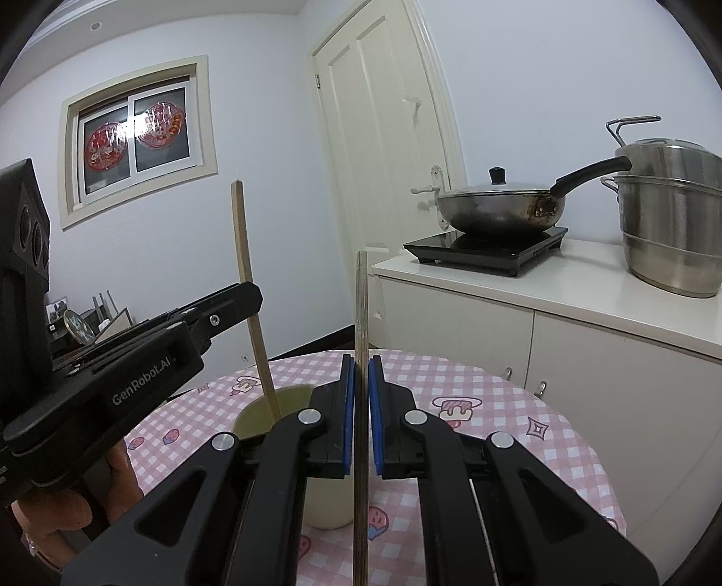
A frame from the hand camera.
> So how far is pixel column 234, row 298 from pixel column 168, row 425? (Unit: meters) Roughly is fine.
0.31 m
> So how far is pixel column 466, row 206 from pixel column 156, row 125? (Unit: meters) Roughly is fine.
1.69 m
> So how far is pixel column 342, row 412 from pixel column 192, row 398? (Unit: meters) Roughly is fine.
0.38 m
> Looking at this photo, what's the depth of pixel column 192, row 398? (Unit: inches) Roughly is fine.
14 in
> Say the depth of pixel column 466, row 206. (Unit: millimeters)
517 mm
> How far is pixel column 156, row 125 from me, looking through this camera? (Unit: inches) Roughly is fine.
42 in
